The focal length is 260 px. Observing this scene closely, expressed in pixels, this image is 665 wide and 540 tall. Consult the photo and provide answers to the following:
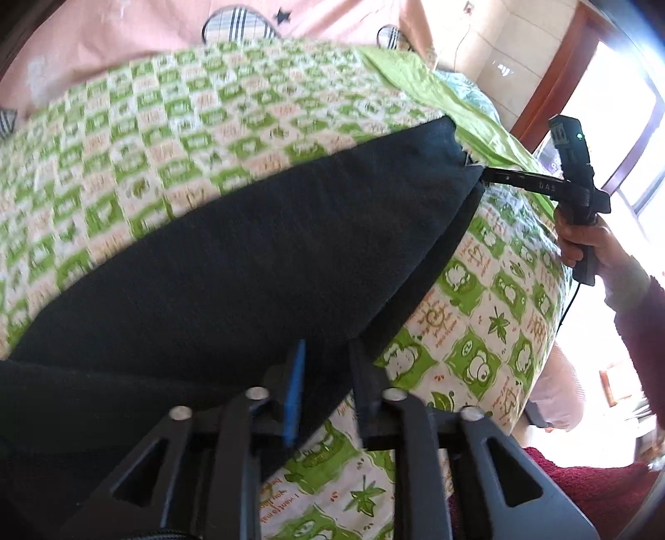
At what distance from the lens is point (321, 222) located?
16.8 centimetres

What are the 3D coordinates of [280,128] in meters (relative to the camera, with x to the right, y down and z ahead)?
(-0.058, -0.189, 0.280)

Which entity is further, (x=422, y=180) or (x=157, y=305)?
(x=422, y=180)

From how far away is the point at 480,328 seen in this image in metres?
0.213

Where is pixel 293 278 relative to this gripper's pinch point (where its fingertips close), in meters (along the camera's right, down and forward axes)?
(-0.019, -0.035, 0.017)

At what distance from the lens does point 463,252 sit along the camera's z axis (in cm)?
24.5

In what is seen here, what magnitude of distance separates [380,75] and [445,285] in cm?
50.1

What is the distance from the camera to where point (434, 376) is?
0.187 metres

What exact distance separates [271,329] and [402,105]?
49.3cm

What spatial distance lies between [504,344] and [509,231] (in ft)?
0.517

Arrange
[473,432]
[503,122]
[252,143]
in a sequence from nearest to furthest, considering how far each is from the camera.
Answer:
[473,432], [252,143], [503,122]

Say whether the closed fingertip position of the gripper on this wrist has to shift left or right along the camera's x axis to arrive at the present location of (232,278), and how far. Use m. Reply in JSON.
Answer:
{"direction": "left", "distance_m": 0.054}

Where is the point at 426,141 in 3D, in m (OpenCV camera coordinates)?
(0.111, -0.153, 0.241)

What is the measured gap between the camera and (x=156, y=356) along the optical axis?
0.112 m

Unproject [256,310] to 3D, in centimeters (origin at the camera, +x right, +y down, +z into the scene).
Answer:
(-3.9, 1.7, 13.6)

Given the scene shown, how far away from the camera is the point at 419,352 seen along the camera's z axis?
0.635 feet

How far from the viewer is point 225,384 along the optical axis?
0.121 m

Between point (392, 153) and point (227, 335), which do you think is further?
point (392, 153)

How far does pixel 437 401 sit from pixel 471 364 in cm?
5.0

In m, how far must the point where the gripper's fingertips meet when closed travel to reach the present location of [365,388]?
0.055

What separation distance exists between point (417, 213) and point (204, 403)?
0.632ft

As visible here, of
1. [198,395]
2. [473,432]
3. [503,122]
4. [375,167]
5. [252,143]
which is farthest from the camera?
[503,122]

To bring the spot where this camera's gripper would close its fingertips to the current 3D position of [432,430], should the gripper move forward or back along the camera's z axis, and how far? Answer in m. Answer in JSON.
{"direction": "back", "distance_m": 0.075}

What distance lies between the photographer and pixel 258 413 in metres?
0.068

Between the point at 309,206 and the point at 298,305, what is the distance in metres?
0.072

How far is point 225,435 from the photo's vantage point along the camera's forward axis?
55 mm
